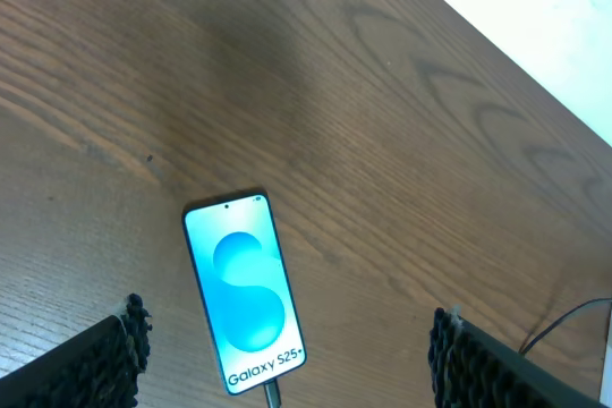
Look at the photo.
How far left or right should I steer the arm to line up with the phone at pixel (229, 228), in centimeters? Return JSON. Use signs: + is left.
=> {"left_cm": 5.1}
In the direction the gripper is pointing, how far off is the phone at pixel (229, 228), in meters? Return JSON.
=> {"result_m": 0.193}
